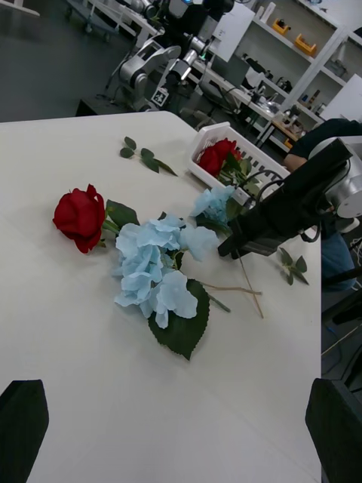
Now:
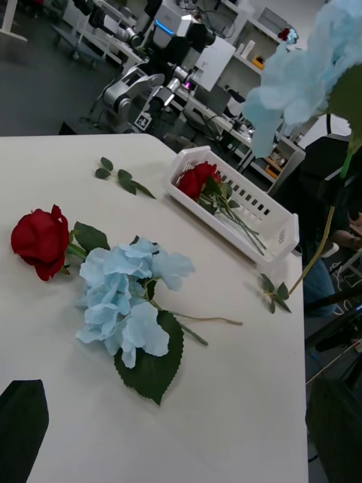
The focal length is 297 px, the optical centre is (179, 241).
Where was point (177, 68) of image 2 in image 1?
[194, 39]
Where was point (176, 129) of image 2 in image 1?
[193, 103]
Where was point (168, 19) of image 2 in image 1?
out of view
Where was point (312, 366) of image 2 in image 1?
[329, 338]
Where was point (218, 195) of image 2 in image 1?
[237, 171]
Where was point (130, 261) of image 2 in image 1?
[161, 235]
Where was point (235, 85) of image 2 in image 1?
[254, 53]
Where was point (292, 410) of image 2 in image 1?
[307, 370]
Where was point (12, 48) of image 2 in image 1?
[25, 24]
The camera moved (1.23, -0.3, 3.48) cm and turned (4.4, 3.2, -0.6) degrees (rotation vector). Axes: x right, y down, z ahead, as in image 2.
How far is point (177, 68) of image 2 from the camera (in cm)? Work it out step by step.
Match in image 1: (194, 39)
Lens distortion: too large to triangulate
Depth by eye ≈ 202.5 cm
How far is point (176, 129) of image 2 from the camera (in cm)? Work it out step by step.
Match in image 1: (193, 103)
Lens distortion: small
With the camera's turn undone = (193, 103) rotated by (-4.4, -3.2, 0.6) degrees = (177, 130)
Disparity in x = 177 - 176 = 1 px, too small to triangulate
Depth by eye ≈ 458.3 cm
